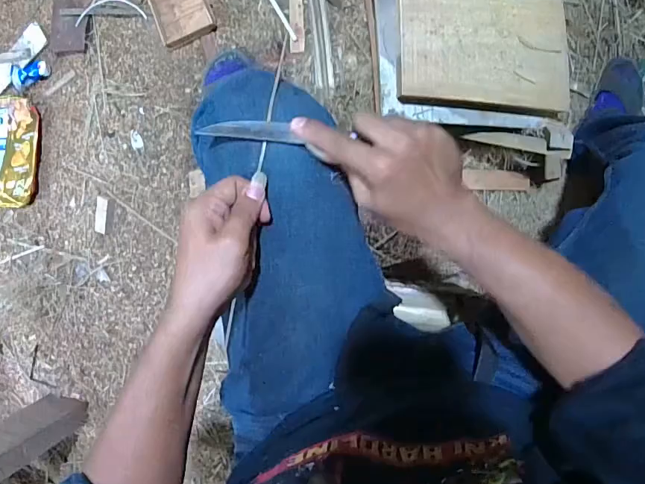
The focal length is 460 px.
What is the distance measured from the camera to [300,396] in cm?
45.4

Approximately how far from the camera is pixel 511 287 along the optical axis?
360 millimetres

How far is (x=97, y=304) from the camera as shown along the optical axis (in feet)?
3.118

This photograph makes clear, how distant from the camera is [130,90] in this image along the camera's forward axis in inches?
35.19

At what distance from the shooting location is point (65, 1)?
0.869 metres

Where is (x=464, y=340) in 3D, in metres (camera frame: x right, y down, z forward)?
(0.171, 0.117, 0.521)

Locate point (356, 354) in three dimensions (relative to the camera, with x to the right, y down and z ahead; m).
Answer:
(0.036, 0.114, 0.462)

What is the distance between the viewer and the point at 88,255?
37.31 inches

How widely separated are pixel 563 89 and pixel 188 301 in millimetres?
642

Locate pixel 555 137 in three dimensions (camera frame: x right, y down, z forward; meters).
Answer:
(0.361, -0.149, 0.624)

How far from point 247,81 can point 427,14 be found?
1.162ft

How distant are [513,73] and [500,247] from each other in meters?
0.392

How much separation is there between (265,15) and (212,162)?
23.32 inches

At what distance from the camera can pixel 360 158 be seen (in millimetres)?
364

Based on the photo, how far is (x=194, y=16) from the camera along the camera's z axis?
33.71 inches

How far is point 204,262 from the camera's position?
34.7cm
